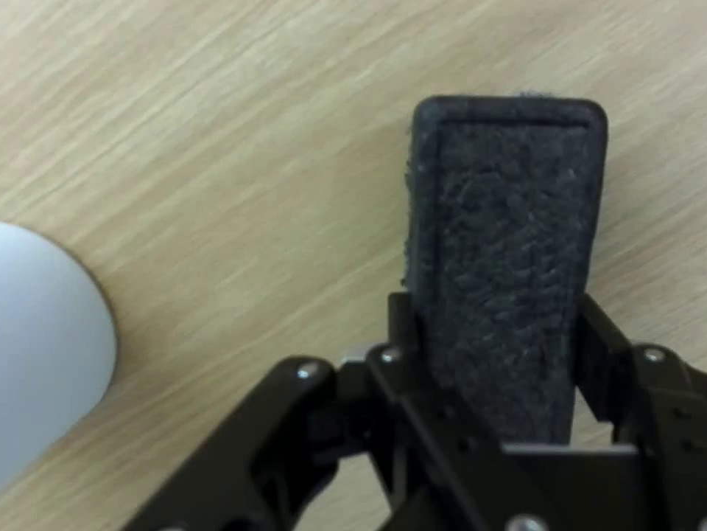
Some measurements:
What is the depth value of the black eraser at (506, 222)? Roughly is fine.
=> 141 mm
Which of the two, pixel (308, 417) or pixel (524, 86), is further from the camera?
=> Pixel (524, 86)
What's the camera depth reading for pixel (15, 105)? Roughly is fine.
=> 203 mm
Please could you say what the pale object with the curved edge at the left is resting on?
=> The wood-grain surface.
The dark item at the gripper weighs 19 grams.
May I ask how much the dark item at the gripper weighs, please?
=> 19 grams.
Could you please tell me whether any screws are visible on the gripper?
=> Yes, there are.
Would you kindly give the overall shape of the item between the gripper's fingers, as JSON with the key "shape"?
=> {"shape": "rectangular"}
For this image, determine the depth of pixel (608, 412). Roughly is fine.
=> 130 mm
